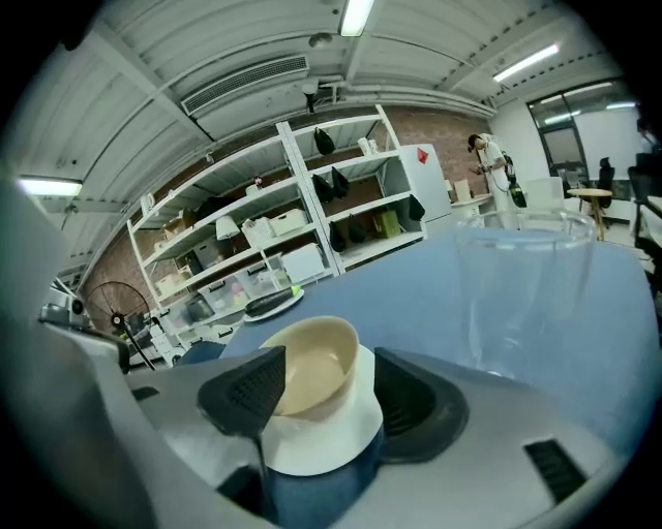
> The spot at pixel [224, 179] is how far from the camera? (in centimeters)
128.4 centimeters
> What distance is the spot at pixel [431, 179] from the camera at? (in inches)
53.6 inches
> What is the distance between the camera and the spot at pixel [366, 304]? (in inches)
11.0 inches
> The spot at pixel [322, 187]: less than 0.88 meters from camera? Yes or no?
no
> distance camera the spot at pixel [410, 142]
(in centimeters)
181.1 centimeters
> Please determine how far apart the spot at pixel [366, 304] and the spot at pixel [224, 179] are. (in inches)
71.3 inches
